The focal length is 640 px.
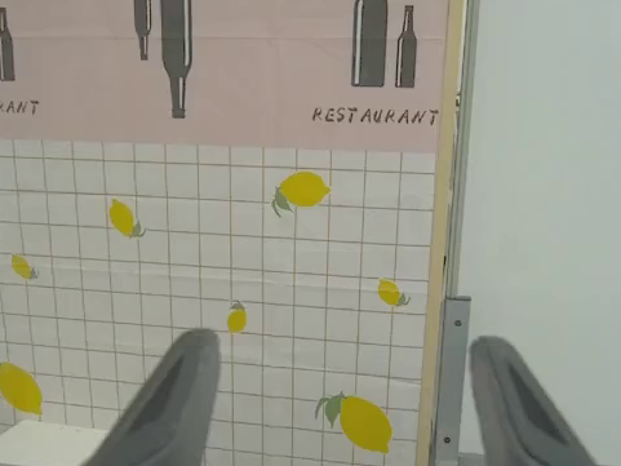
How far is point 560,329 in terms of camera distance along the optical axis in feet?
3.44

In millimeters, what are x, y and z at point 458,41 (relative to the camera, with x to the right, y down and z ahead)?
(196, -248, 856)

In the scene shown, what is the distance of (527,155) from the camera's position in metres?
1.02

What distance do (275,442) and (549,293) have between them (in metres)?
0.51

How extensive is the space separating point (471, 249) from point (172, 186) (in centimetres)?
49.2

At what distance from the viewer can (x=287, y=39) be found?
90.3 centimetres

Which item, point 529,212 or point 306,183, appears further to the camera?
point 529,212

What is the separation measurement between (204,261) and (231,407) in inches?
9.35

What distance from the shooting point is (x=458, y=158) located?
101.4 centimetres

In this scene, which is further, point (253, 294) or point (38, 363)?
point (38, 363)

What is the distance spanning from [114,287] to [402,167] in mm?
483

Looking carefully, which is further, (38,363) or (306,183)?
(38,363)

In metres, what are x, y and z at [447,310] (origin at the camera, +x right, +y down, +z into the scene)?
(0.231, 0.131, 1.059)

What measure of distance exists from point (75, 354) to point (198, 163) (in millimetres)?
383

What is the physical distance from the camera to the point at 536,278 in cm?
104.5

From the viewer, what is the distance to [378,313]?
0.93 meters

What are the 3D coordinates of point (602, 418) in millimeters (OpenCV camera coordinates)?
(501, 318, 1057)

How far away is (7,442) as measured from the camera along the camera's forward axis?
1008 mm

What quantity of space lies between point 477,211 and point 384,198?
22.1 centimetres

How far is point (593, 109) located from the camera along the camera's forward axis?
99.2cm

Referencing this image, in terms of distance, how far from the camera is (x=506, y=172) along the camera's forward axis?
1031 mm
